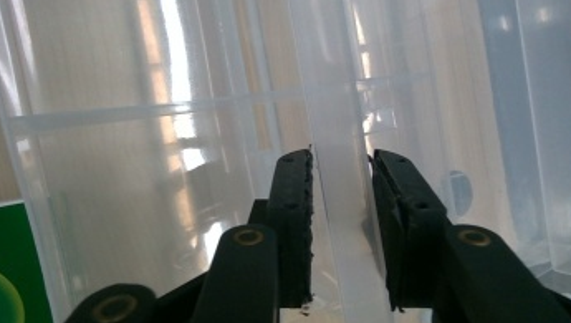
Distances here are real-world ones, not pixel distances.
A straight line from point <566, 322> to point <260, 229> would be 2.1 inches long.
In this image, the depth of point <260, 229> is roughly 3.0 inches.
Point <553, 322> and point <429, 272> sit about 1.1 inches from each other.
